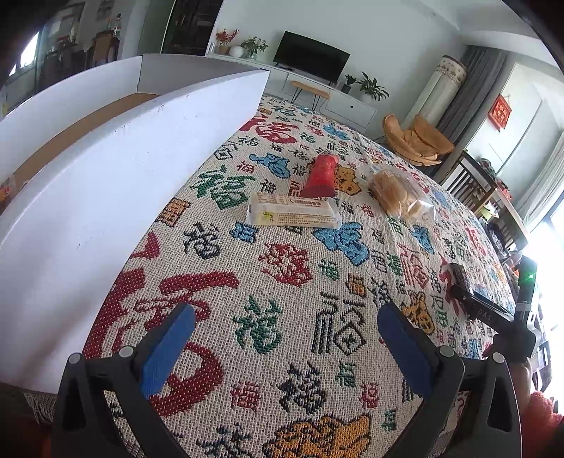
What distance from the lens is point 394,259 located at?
0.817 ft

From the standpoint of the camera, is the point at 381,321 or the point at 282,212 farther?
the point at 282,212

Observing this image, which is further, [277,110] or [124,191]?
[277,110]

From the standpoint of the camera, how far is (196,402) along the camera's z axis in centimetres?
9.9

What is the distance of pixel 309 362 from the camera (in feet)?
0.466

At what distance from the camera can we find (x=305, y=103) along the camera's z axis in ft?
7.513

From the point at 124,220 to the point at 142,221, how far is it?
0.029m

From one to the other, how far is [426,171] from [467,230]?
85.76 inches

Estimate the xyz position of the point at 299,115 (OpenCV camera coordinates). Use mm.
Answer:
(35, -317, 475)

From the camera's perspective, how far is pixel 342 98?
2206mm

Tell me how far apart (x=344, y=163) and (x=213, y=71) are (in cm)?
30.7

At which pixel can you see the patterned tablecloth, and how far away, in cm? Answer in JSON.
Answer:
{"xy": [282, 282], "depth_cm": 17.7}

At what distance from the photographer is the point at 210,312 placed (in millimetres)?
141

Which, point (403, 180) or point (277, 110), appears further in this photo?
point (277, 110)

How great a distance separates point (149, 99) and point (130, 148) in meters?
0.373

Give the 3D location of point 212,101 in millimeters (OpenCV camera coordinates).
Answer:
(-71, -136, 170)

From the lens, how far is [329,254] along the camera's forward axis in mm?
215

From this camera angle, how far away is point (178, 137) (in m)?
0.145
